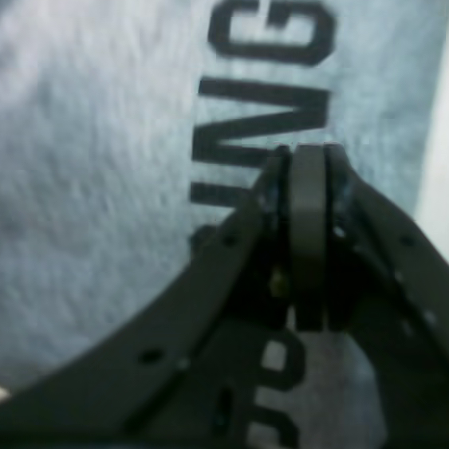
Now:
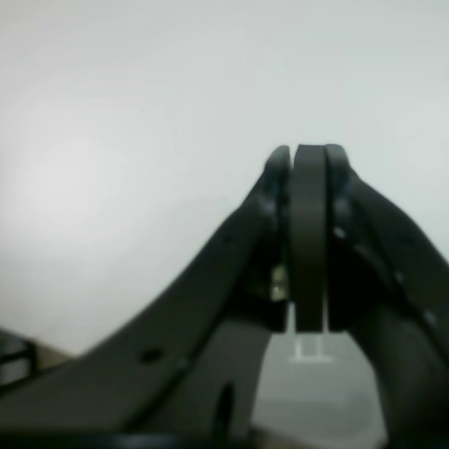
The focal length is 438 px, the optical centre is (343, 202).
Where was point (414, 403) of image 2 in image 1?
on the gripper
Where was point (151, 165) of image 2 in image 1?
hidden
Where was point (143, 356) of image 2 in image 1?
on the gripper
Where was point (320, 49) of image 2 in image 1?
hidden
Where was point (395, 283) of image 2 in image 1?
on the gripper
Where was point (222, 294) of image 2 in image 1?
on the gripper
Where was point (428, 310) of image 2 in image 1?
on the gripper
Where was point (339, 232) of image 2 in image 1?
on the gripper
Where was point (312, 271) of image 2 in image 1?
on the gripper
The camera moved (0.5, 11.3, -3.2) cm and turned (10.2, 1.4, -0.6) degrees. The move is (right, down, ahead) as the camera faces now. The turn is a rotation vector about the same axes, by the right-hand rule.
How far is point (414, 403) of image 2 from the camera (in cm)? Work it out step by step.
Match in image 1: it moves with the camera, so can't triangulate
Depth by eye: about 6.9 cm
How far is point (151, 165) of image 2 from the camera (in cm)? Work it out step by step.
Match in image 1: hidden, so can't triangulate
Depth by eye: about 18.2 cm
